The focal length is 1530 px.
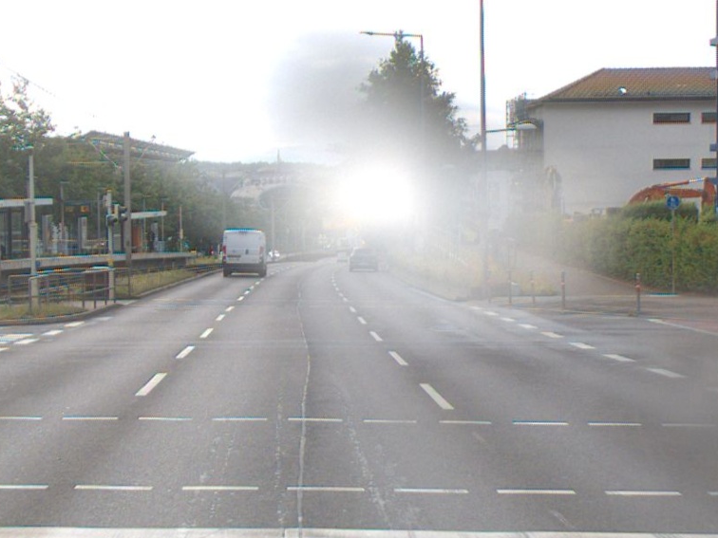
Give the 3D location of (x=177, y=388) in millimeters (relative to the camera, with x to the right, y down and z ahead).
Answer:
(-2038, 1271, 17126)

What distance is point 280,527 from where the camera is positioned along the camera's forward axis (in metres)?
8.59

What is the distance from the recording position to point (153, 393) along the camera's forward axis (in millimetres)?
16490

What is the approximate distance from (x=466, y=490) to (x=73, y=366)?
35.6ft

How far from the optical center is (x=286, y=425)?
13530 millimetres

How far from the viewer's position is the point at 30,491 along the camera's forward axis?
9.79 meters

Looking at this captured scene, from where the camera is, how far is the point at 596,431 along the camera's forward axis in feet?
44.1

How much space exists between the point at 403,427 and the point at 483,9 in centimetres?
3417

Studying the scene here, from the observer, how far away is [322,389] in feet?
56.3

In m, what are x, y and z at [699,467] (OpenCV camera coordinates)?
(2.50, 1.39, 11.33)

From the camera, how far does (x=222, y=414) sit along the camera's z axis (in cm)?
1440

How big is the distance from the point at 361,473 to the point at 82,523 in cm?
258

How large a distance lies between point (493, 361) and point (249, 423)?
28.0 feet

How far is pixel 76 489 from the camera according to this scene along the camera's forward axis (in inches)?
388

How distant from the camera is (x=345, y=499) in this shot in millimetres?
9680

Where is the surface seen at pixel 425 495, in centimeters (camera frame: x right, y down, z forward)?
(42, 138, 978)

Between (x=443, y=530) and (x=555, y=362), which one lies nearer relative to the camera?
(x=443, y=530)

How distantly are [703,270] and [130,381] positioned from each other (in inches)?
1226

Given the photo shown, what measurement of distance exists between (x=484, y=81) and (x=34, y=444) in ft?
117
